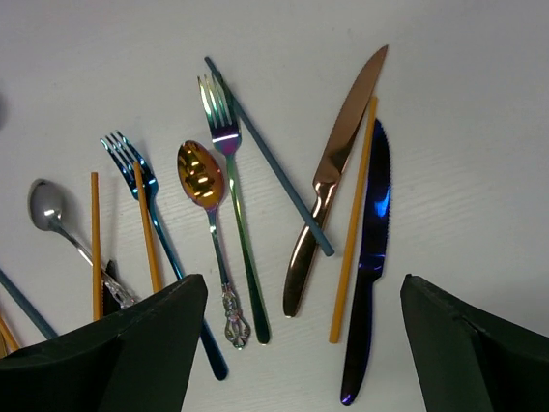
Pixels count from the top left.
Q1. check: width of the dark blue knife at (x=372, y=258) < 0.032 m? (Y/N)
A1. Y.

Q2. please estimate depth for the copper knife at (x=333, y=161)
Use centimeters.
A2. ~28.7 cm.

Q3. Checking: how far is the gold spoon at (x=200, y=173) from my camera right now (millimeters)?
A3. ~283 mm.

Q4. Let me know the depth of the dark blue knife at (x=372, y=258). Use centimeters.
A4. ~28.2 cm.

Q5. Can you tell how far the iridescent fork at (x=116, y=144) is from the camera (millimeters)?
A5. ~311 mm.

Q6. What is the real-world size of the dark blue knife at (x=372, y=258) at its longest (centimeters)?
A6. ~19.7 cm.

